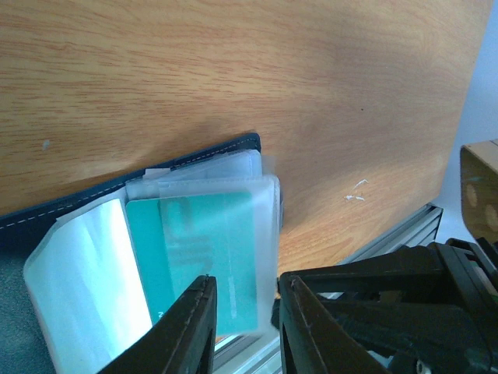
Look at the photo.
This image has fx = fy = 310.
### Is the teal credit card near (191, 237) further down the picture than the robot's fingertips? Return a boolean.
False.

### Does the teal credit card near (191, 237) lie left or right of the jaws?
Left.

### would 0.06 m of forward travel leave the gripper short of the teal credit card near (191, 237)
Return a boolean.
False

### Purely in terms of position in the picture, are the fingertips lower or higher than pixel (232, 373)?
Higher.

